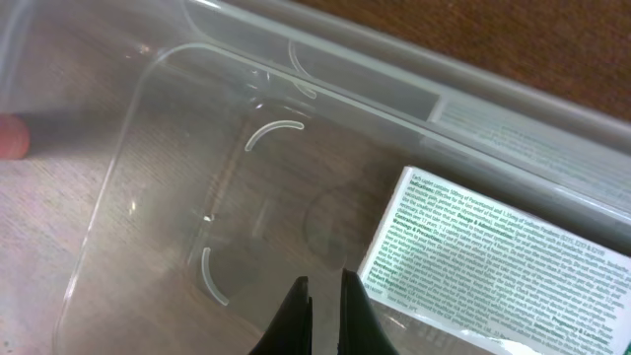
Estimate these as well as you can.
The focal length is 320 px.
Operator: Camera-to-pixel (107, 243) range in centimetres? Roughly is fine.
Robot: 18 centimetres
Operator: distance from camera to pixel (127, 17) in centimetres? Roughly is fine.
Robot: 17 centimetres
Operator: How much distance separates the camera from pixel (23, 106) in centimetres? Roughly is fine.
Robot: 19 centimetres
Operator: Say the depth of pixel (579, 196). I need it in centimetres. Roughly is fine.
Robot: 13 centimetres
